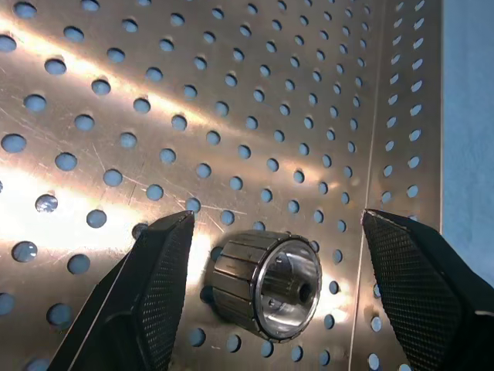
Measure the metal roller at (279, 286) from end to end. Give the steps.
True span ≈ 4.3 cm
Edge pixels: (214, 272), (319, 296)
Span in pixels = √((319 − 214)² + (296 − 272)²) = 108 px
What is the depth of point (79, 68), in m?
0.12
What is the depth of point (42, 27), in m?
0.12
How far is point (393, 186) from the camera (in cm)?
17.7
